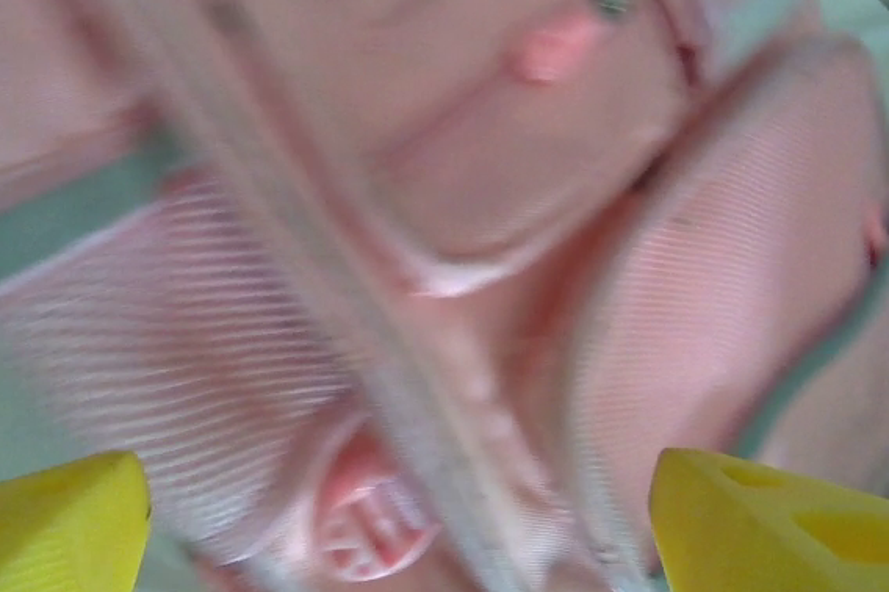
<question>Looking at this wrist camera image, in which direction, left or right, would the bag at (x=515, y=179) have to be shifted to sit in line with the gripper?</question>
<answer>Left.</answer>
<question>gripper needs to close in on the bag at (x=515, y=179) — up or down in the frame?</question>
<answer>Up.</answer>
